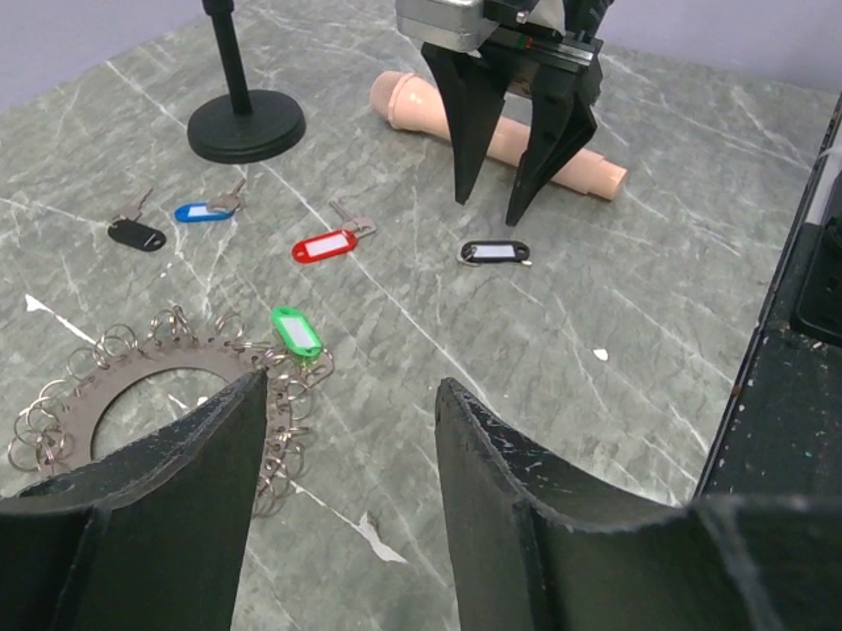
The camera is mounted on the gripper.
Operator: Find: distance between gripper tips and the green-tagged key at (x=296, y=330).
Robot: About 0.220 meters
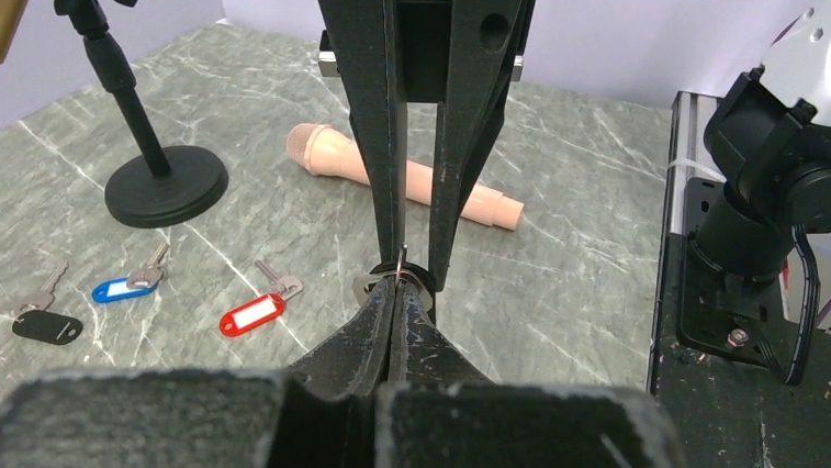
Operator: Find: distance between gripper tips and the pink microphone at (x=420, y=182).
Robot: About 0.286 meters
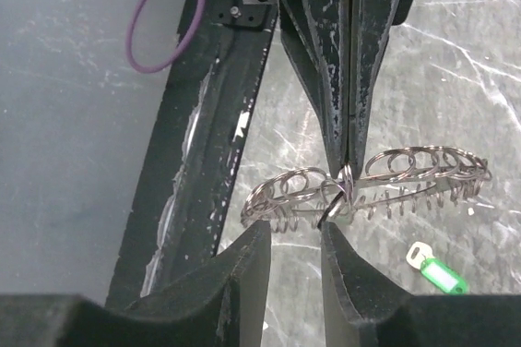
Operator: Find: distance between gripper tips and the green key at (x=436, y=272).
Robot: About 0.283 meters
